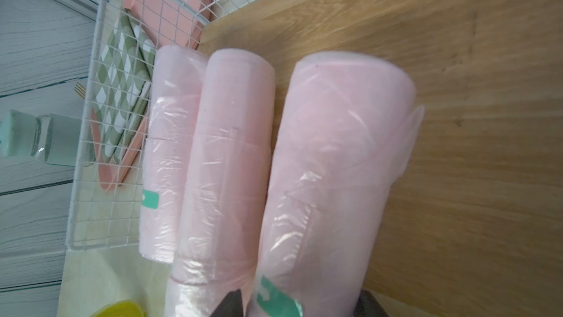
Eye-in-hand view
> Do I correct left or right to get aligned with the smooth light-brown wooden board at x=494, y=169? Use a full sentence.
Measured against the claw, the smooth light-brown wooden board at x=494, y=169 lies right.
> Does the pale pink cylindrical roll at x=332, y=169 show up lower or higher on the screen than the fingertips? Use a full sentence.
The pale pink cylindrical roll at x=332, y=169 is higher in the picture.
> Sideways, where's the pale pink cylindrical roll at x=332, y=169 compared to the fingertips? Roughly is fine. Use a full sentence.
Seen from the wrist camera, the pale pink cylindrical roll at x=332, y=169 is offset from the fingertips by 1 cm to the right.
